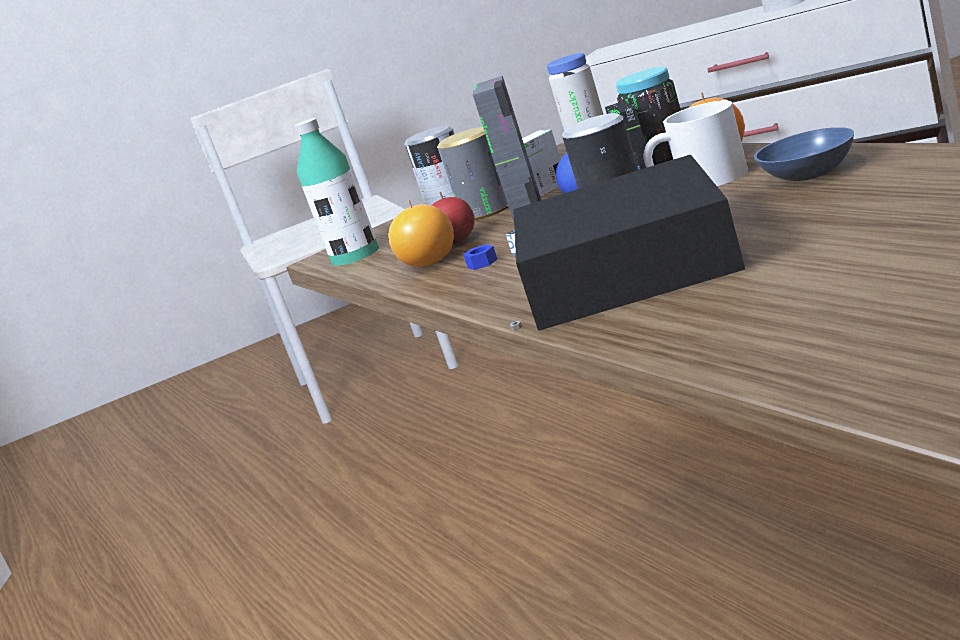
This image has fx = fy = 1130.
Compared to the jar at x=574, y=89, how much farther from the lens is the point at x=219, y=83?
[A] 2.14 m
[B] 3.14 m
[A] 2.14 m
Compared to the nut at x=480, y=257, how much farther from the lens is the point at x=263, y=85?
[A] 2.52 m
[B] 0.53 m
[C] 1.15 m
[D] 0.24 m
[A] 2.52 m
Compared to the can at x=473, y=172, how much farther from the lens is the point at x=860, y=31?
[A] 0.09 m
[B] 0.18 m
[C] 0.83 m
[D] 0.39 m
[C] 0.83 m
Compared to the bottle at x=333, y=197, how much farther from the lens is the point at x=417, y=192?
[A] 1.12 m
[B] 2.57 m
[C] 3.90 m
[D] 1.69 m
[B] 2.57 m
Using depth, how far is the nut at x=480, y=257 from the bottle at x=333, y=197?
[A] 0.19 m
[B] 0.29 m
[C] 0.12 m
[B] 0.29 m
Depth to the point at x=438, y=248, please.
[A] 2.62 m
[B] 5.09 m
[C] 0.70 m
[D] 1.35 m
[D] 1.35 m
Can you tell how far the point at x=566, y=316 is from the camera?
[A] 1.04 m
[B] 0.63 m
[A] 1.04 m
